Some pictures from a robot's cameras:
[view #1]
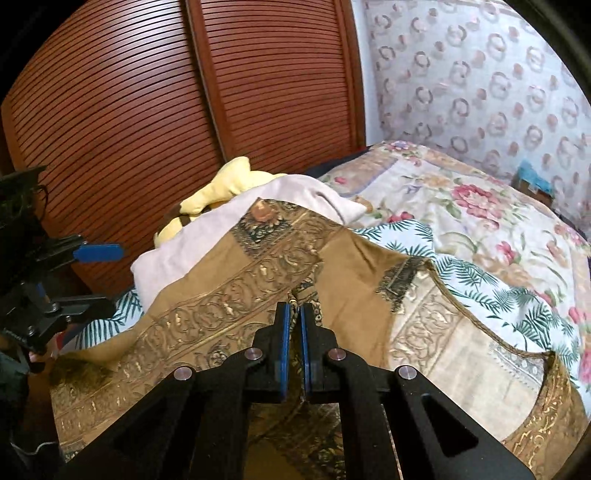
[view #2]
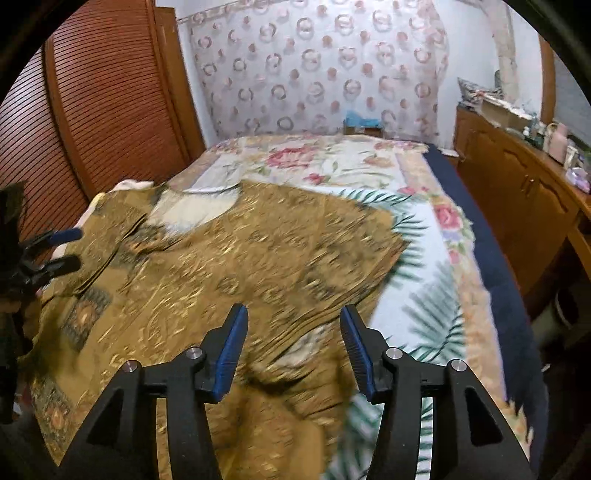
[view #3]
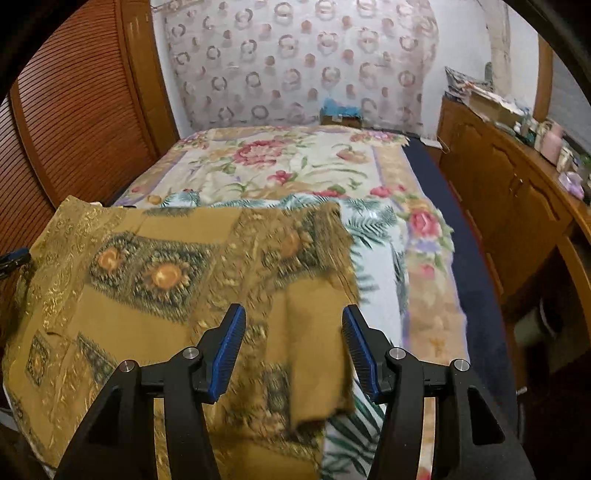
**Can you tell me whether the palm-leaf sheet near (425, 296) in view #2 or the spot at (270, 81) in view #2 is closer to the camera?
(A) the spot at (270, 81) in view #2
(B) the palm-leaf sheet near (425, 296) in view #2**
(B) the palm-leaf sheet near (425, 296) in view #2

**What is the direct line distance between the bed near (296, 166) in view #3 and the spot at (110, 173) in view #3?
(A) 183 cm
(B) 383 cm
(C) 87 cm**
(C) 87 cm

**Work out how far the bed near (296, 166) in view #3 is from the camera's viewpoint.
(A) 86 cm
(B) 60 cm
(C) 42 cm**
(A) 86 cm

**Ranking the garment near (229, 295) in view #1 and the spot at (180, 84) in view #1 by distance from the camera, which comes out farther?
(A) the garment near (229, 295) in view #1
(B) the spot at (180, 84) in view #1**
(B) the spot at (180, 84) in view #1

